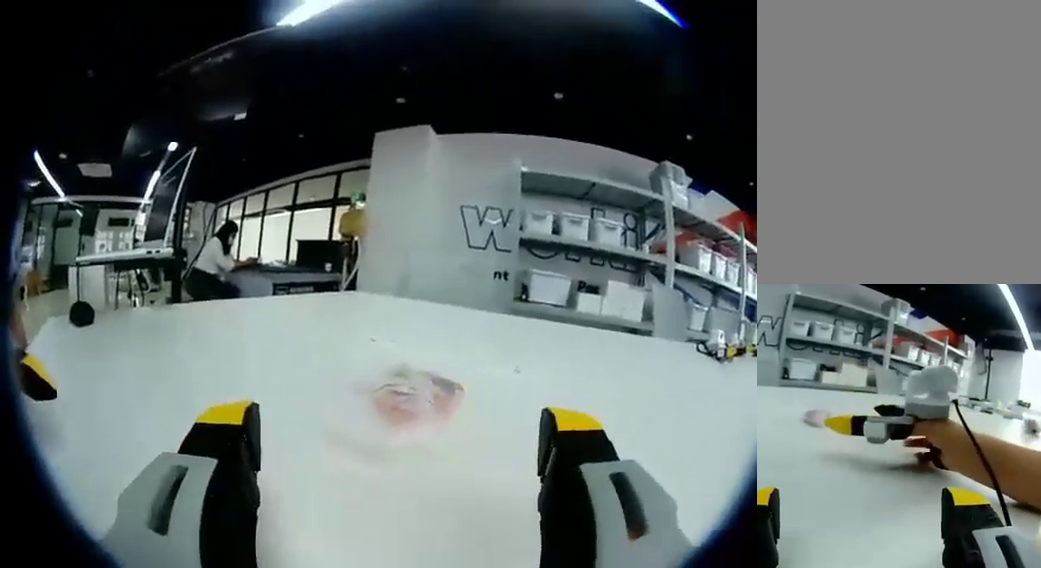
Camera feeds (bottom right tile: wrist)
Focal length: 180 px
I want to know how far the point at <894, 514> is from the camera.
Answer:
I'd say 0.17 m.
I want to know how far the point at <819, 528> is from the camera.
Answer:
I'd say 0.13 m.
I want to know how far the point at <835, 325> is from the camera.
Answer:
I'd say 2.55 m.
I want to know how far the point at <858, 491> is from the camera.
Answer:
I'd say 0.19 m.
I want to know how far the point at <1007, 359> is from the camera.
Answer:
I'd say 4.57 m.
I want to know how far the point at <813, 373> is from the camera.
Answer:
I'd say 2.22 m.
